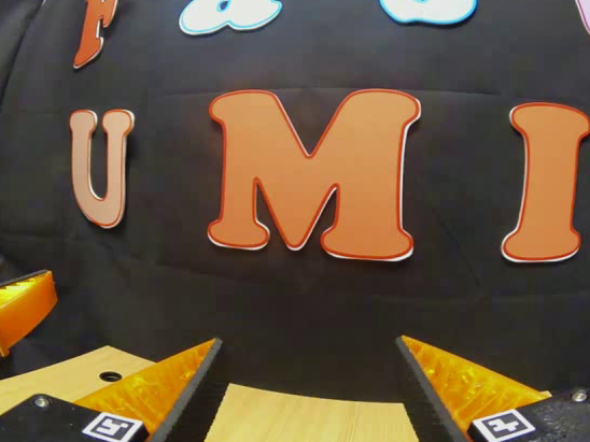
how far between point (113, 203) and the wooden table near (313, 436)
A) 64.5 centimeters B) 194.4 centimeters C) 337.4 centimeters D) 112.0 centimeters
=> A
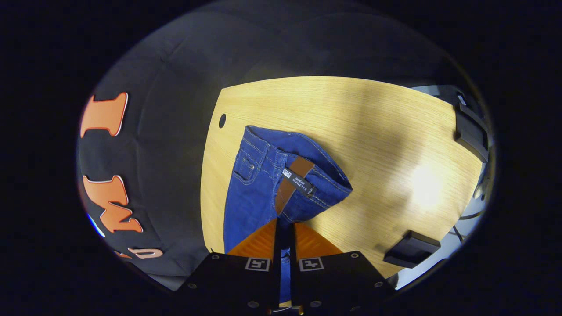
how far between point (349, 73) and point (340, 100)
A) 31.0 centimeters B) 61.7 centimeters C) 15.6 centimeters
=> B
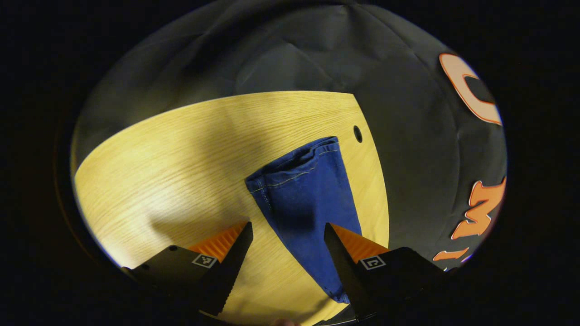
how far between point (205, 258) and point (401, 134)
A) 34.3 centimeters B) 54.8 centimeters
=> B
